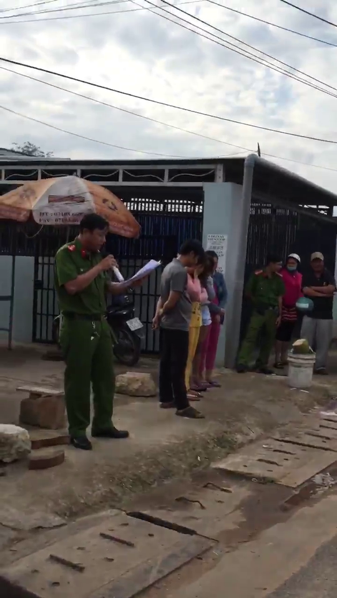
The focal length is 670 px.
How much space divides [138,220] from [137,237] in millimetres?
935

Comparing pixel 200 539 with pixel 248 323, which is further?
pixel 248 323

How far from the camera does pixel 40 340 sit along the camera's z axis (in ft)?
37.7

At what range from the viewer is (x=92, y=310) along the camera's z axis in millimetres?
5320

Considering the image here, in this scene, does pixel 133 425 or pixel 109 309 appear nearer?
pixel 133 425

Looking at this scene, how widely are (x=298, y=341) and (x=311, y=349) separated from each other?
0.75 feet

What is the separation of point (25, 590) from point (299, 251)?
34.1 ft

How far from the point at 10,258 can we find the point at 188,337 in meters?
5.80

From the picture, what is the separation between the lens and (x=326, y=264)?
591 inches

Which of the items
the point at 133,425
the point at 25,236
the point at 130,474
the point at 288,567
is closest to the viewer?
the point at 288,567

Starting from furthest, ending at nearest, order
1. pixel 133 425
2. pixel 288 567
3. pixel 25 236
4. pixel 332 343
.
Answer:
pixel 332 343 > pixel 25 236 > pixel 133 425 > pixel 288 567

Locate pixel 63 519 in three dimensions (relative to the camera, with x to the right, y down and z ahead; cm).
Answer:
(-66, 139, 420)

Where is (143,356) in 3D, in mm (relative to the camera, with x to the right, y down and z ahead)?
(-390, 913, 10562)

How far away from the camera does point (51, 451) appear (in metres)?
5.09

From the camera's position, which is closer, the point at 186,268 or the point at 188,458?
the point at 188,458

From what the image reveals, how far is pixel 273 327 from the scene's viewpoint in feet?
32.0

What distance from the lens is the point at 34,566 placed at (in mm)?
3559

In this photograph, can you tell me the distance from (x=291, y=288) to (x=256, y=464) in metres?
4.95

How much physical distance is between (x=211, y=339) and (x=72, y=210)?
99.1 inches

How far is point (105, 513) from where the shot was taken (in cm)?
439

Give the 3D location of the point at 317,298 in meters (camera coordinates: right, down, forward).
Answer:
(2.22, 0.00, 9.95)

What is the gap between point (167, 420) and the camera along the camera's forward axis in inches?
260

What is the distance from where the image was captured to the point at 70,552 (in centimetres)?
375
